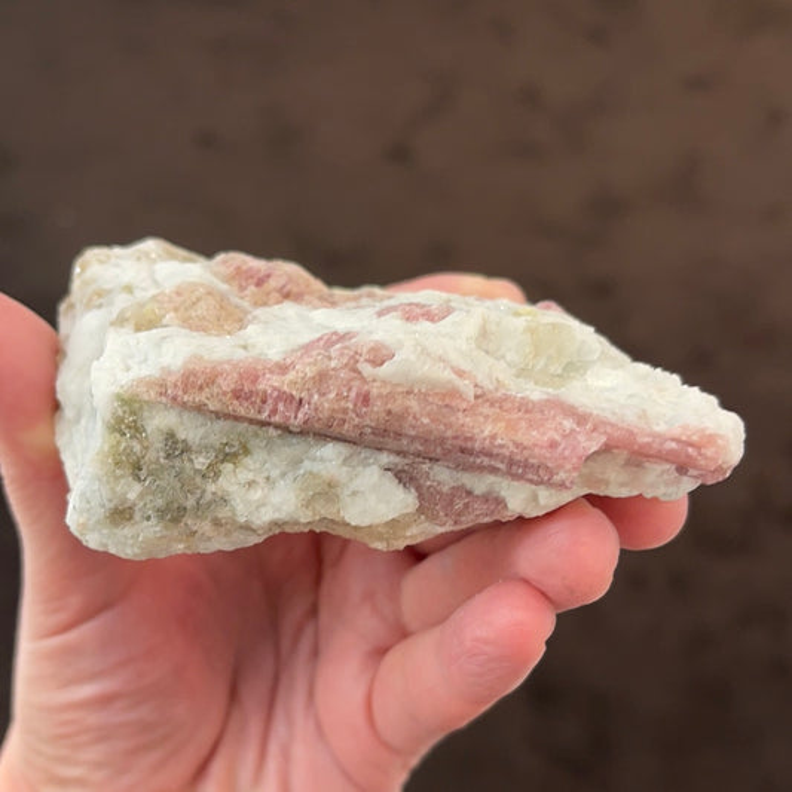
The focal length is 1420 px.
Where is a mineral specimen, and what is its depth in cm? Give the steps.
Position in the image: (343, 406)
Opposite edges: (58, 394), (742, 430)
Size in pixels = √((742 - 58)² + (430 - 394)²) = 685 px
Physical size ≈ 10.0 cm
Depth = focal length × physical size / size in pixels = 1420 × 10.0 / 685 = 20.7 cm
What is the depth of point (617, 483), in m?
0.207
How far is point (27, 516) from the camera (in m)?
0.242
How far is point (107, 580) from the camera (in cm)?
24.9
